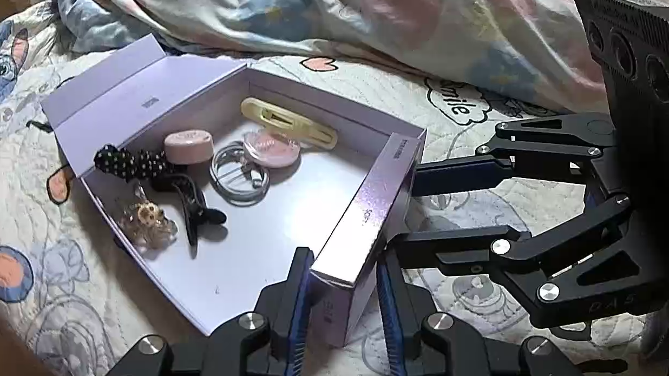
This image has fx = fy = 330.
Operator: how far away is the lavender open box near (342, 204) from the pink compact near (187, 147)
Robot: approximately 5.9 in
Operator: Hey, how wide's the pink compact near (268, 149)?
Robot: approximately 2.1 in
